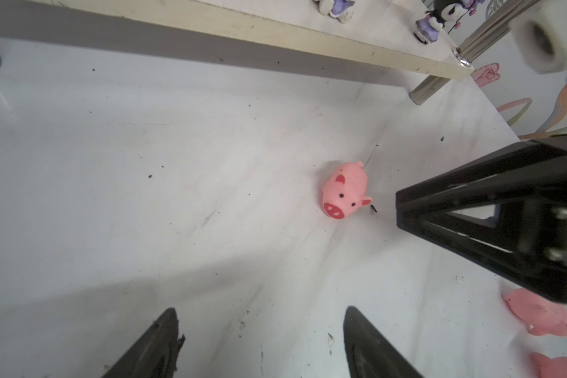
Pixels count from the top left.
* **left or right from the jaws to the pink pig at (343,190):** right
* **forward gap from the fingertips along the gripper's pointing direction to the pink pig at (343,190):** 9 centimeters
